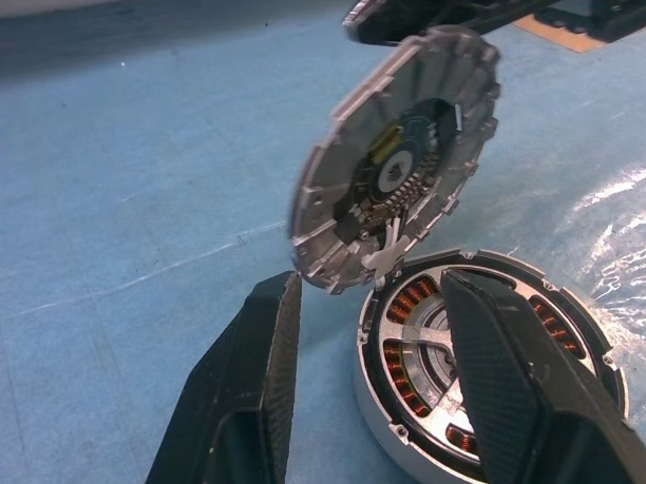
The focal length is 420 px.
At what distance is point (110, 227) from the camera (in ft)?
0.751

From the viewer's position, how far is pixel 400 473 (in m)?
0.150

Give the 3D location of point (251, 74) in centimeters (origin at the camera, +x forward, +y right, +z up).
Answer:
(34.5, -5.9, 13.9)

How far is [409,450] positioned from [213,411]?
94mm

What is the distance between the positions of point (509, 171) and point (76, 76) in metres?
0.345

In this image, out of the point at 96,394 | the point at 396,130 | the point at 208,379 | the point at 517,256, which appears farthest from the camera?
the point at 517,256

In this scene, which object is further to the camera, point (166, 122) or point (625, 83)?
point (625, 83)

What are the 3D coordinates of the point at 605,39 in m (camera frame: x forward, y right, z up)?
(0.129, 0.088, 0.064)

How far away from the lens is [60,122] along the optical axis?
0.297 metres

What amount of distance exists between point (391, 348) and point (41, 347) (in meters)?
0.152

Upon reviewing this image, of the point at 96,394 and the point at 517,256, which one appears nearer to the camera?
the point at 96,394

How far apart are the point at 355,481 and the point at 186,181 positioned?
18.8cm

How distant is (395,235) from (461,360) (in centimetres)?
6.7

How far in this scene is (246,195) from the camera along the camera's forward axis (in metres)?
0.247

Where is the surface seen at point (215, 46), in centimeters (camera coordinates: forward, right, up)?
(37.7, -9.7, 17.8)

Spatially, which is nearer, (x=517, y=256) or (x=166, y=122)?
(x=517, y=256)

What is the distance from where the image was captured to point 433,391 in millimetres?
144

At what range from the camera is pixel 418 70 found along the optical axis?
106 millimetres

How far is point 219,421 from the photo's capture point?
2.41 inches

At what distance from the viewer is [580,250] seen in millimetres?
225

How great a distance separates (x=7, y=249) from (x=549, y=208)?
306 millimetres

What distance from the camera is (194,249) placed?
0.219m

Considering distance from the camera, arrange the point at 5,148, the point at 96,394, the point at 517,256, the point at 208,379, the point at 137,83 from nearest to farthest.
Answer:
the point at 208,379 → the point at 96,394 → the point at 517,256 → the point at 5,148 → the point at 137,83
